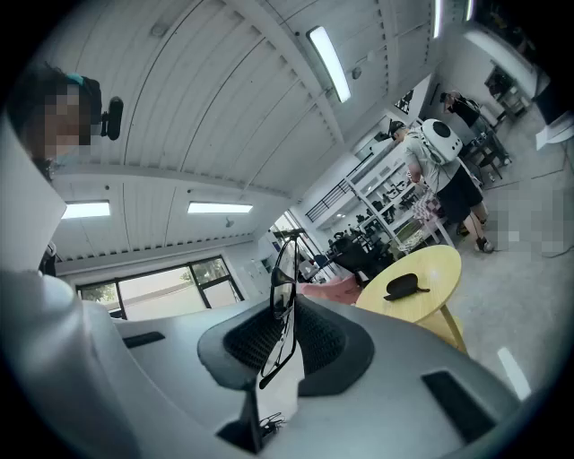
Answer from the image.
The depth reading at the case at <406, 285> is 0.47 m.
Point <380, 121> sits 5.63 m from the camera.
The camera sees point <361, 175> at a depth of 2.52 m.
